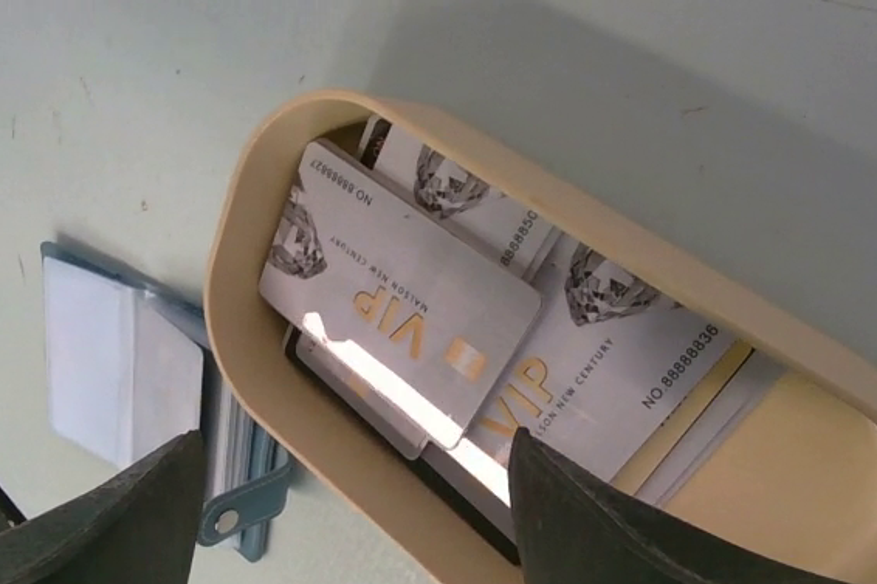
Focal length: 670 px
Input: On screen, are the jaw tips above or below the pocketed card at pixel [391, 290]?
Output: The jaw tips appear below the pocketed card at pixel [391, 290] in the frame.
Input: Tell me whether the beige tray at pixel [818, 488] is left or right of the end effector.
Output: Pretty sure it's right.
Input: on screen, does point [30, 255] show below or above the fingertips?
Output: Point [30, 255] appears above the fingertips in the picture.
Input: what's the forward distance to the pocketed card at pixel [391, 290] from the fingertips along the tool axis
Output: Around 0.06 m to go.
